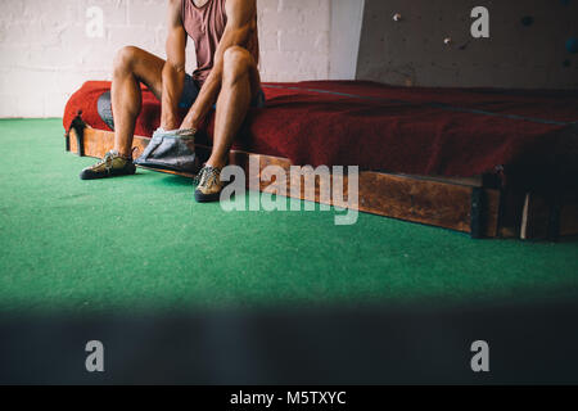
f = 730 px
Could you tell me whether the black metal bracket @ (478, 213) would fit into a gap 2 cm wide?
no
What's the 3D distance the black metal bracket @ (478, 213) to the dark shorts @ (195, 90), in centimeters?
125 cm
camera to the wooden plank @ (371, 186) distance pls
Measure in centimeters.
235 cm
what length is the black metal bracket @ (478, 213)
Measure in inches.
6 in
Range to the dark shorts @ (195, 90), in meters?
2.84 m
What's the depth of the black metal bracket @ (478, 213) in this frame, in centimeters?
212 cm
